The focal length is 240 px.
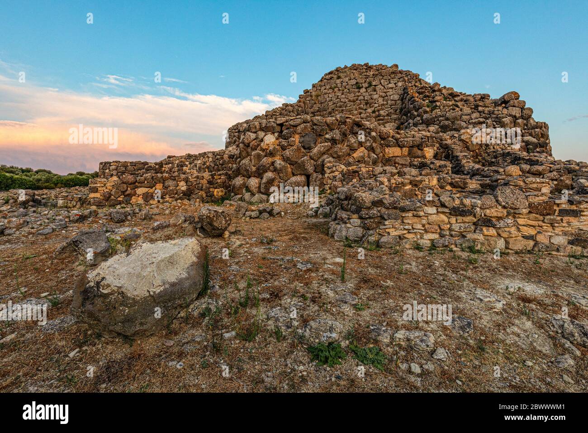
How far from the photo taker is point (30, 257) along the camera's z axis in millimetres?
5191

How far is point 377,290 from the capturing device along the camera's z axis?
3865mm

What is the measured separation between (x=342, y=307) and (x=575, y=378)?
2301 mm

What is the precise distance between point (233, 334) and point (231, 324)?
18cm

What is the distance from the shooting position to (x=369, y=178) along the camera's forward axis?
912cm

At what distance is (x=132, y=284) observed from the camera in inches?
109

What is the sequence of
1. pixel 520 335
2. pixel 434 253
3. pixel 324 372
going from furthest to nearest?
pixel 434 253 → pixel 520 335 → pixel 324 372

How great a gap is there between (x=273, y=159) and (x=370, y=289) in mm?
8986

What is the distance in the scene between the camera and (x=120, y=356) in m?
2.53

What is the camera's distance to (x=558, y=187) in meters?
5.95

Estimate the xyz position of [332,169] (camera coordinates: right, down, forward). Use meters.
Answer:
(1.59, -1.92, 10.03)

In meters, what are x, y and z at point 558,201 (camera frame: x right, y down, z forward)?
(5.86, -0.33, 5.41)

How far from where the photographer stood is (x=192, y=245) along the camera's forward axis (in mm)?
3605

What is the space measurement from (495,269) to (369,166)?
5.82 meters

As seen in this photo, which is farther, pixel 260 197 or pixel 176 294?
pixel 260 197

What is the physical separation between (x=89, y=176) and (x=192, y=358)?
25029mm

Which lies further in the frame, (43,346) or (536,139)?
(536,139)

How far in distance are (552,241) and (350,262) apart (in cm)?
457

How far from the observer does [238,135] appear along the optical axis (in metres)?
14.6

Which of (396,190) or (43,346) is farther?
(396,190)

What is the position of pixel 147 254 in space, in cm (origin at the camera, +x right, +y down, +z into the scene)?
(-195, 51, 326)

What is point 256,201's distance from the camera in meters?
11.0

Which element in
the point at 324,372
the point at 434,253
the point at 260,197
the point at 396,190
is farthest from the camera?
the point at 260,197
